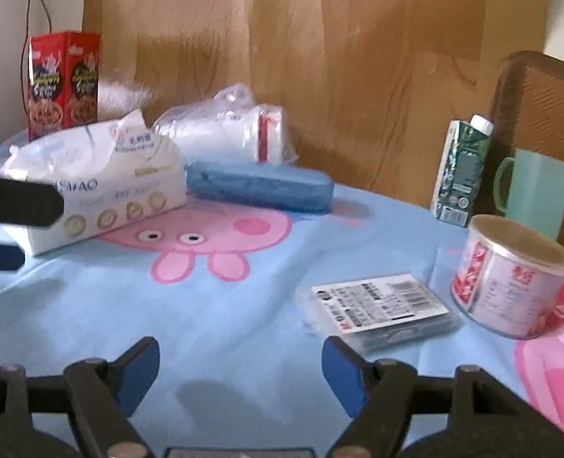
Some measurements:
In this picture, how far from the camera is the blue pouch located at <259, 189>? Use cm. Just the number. 34.8
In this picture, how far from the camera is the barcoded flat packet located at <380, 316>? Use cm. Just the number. 19.8
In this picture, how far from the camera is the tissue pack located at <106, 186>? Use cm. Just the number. 25.7
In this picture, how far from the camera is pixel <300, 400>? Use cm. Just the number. 15.2
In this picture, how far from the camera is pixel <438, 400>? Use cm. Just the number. 8.0
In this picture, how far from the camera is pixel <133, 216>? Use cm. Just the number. 28.4
